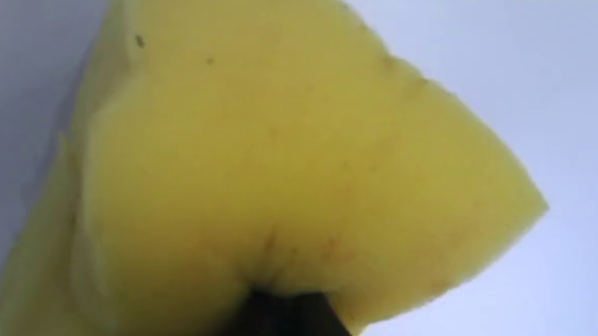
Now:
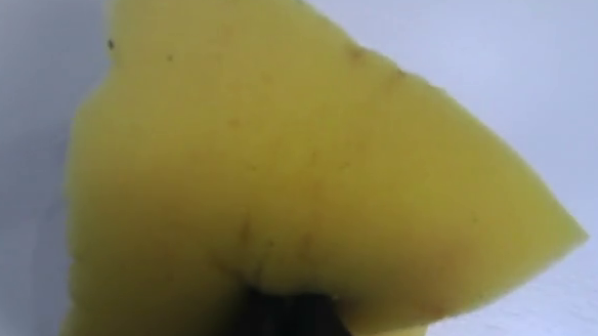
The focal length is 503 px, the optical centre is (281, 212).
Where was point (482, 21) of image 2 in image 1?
out of view
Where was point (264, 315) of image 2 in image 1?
on the gripper
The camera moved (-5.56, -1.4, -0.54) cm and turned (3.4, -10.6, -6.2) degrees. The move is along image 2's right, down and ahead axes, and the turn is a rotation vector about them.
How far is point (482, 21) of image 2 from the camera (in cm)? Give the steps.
Match in image 1: out of view, so can't triangulate
Depth by eye ≈ 15.0 cm
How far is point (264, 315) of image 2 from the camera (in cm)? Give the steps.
Match in image 1: it moves with the camera, so can't triangulate
Depth by eye ≈ 10.1 cm
